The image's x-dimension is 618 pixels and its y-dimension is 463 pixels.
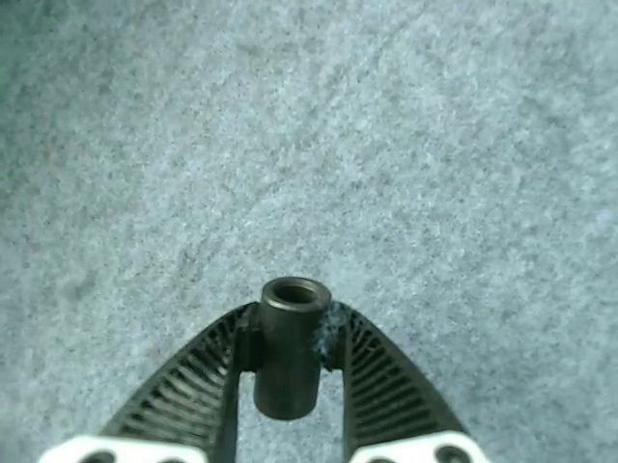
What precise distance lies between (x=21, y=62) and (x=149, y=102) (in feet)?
0.282

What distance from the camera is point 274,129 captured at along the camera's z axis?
17.5 centimetres

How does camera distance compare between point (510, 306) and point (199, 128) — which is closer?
point (510, 306)

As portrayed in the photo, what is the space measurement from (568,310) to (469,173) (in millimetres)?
54

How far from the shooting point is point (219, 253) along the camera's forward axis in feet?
0.570

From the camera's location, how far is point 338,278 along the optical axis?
0.159 m

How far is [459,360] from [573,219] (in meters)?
0.059

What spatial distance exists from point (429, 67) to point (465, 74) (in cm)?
1.4

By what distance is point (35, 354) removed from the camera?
192 millimetres

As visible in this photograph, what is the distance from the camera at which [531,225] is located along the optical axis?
0.144 metres

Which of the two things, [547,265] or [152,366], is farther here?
[152,366]

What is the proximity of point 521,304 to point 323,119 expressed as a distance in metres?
0.097

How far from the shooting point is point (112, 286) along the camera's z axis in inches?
7.31

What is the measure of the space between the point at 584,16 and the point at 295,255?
13.0cm

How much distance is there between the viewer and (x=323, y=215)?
16.4 centimetres

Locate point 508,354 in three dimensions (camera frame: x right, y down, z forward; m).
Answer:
(0.060, 0.039, 0.140)

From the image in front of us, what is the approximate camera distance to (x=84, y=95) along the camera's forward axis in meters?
0.206

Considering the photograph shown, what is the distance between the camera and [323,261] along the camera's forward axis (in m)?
0.161

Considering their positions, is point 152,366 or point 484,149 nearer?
point 484,149

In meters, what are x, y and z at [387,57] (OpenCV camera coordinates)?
(0.026, -0.067, 0.166)

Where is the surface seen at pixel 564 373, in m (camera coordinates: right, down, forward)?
(0.076, 0.044, 0.135)
